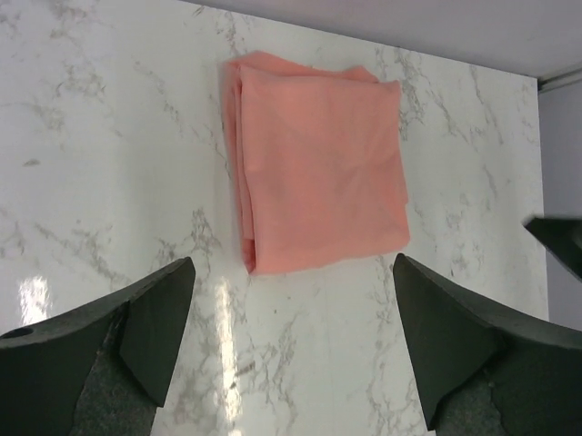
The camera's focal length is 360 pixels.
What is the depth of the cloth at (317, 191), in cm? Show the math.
True size ≈ 23.9 cm
Edge pixels: (309, 67), (322, 266)
Size in pixels = √((322 - 309)² + (266 - 67)²) = 199 px
Depth = focal length · true size / size in pixels = 360 · 23.9 / 199 = 43.2 cm
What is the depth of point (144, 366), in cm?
9.9
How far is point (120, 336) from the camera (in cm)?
8.7
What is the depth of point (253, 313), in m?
0.404
